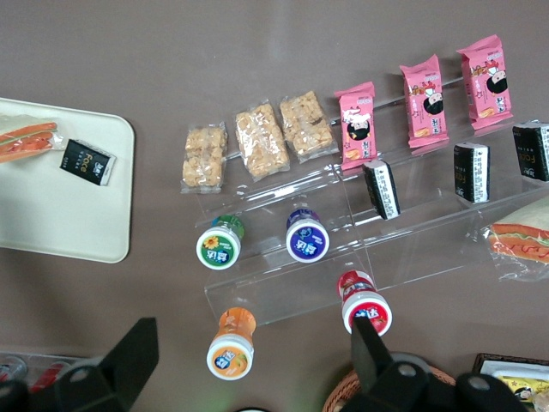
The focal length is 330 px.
the red bottle near (367, 309) left-right relation to gripper: right
move to the orange bottle near (232, 343) in tool frame: left 5 centimeters; down 14 centimeters; forward 22 centimeters
the red bottle near (367, 309) observed depth: 38 centimeters
